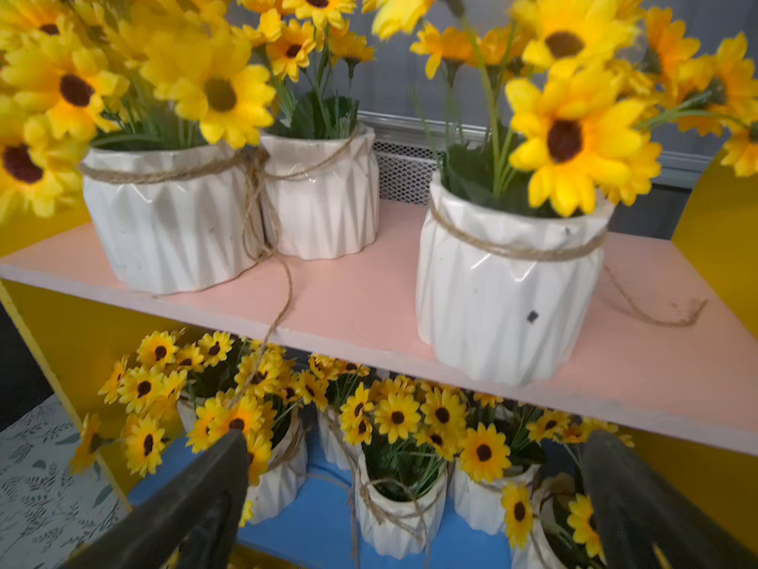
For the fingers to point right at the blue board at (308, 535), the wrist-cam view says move down.
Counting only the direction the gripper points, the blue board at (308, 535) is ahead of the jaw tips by 0.125 metres.
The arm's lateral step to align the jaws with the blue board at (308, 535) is 0.113 metres left.
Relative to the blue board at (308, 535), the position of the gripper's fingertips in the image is higher.
